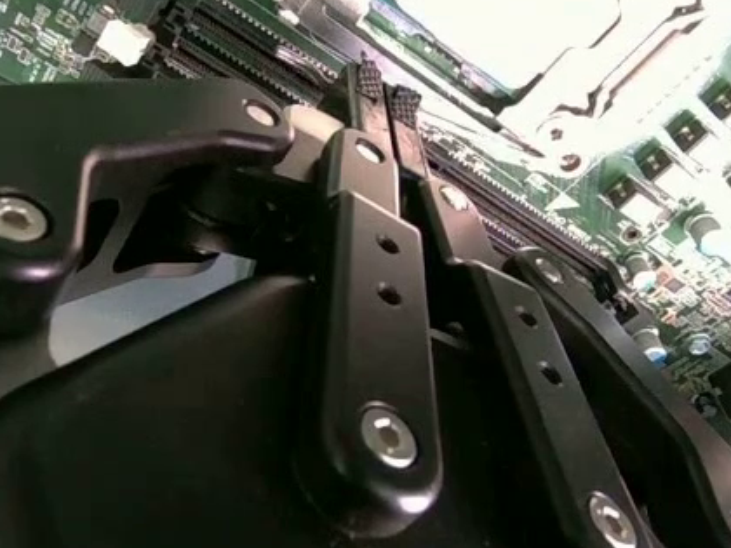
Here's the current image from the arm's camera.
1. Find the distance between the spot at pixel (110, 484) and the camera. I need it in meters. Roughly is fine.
0.06
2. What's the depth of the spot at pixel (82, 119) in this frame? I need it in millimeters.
89
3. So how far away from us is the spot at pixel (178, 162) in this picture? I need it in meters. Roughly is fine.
0.10
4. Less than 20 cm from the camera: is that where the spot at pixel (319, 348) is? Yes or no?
Yes
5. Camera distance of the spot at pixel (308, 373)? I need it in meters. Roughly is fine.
0.08
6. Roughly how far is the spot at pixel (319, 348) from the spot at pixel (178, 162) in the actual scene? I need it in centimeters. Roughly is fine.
4
